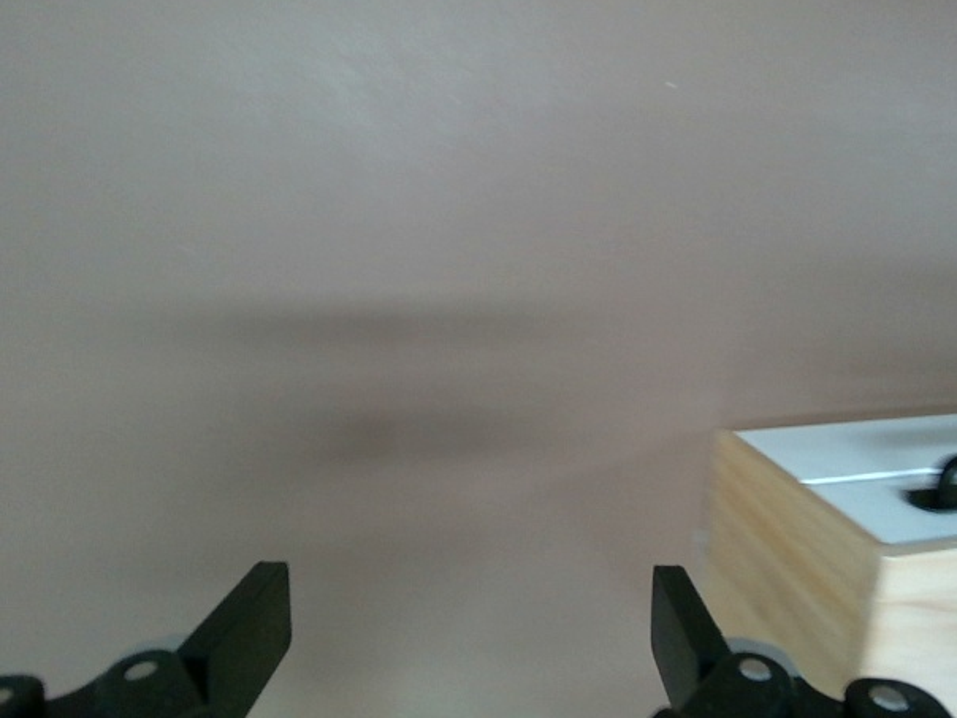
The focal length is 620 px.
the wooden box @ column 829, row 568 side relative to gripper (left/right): right
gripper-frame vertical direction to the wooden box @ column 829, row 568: down
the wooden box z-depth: 417 mm
